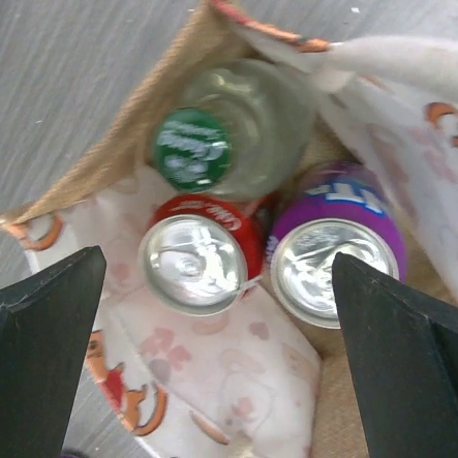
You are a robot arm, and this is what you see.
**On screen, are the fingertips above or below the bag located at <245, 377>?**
above

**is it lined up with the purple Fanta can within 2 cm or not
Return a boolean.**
false

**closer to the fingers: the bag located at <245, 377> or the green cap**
green cap

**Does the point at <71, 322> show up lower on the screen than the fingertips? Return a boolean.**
true

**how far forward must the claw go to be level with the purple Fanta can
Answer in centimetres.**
3.1

